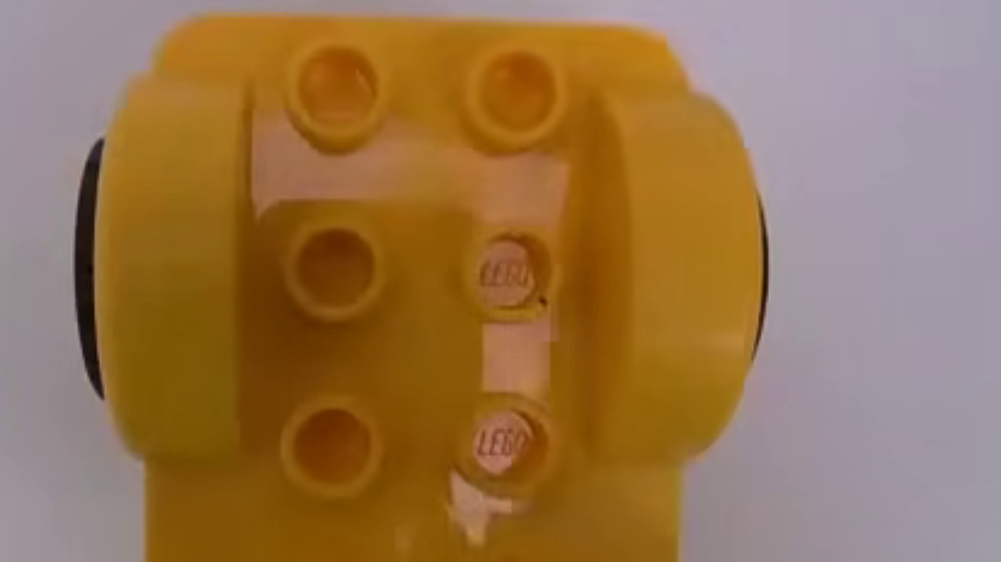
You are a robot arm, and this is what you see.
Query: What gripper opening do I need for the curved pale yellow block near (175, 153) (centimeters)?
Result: It measures about 1.2 cm.
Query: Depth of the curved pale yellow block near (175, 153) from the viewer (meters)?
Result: 0.080 m, roughly.
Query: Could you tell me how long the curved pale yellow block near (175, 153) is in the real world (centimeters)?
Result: It's 3.3 cm long.
